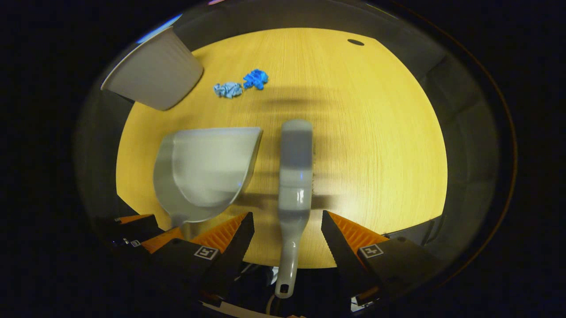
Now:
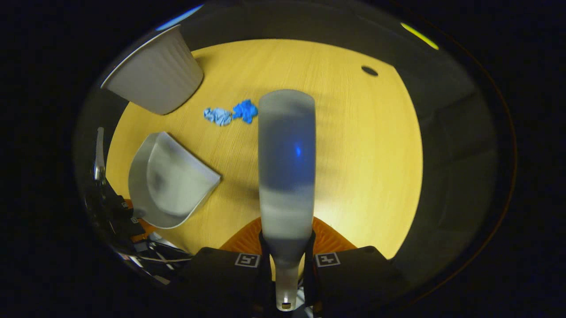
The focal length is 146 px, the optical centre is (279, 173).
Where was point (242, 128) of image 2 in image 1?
[254, 95]
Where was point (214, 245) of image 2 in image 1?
hidden
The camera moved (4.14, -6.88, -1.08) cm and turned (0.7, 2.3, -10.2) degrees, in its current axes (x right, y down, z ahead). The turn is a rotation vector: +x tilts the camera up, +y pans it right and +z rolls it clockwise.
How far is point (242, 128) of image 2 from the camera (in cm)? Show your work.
In image 1: (254, 95)
Lens distortion: too large to triangulate
Estimated depth ≈ 21.1 cm
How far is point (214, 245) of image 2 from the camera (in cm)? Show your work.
In image 1: hidden, so can't triangulate
Estimated depth ≈ 20.3 cm
